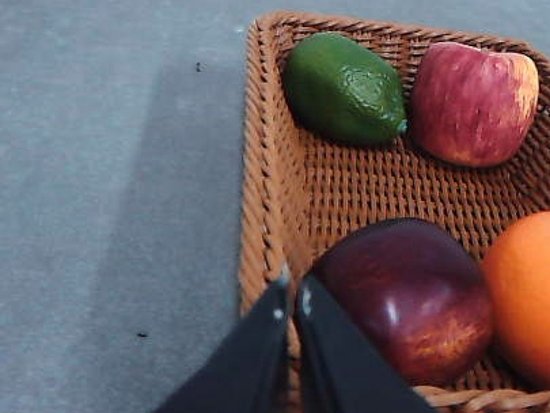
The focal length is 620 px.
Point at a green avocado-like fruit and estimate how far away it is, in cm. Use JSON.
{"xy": [344, 91], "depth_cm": 35.1}
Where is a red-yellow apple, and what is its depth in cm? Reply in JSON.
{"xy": [474, 95], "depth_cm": 33.6}
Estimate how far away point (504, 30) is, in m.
0.628
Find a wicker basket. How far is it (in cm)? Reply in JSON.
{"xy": [311, 189], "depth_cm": 33.7}
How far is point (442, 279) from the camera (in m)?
0.206
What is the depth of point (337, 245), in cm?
22.4
